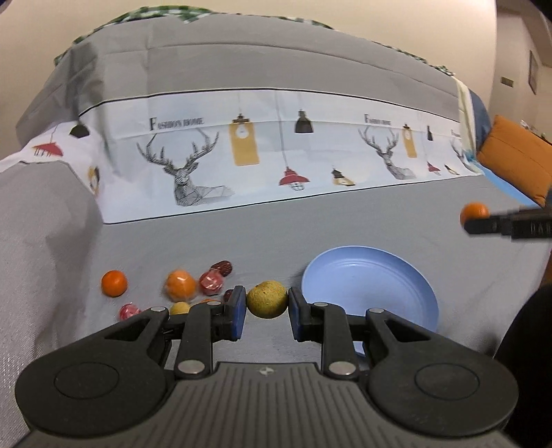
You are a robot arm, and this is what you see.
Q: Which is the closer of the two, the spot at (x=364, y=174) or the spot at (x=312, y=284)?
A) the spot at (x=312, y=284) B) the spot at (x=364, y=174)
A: A
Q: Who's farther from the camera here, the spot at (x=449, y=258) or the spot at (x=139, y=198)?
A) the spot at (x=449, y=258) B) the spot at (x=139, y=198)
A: B
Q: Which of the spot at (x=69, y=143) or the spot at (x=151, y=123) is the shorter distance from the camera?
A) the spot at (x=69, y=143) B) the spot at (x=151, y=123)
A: A
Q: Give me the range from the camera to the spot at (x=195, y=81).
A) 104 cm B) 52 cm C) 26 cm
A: B
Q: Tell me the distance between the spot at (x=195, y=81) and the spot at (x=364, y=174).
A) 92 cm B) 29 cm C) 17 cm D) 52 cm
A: D
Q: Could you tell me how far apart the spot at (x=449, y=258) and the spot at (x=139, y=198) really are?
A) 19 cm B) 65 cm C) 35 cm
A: B
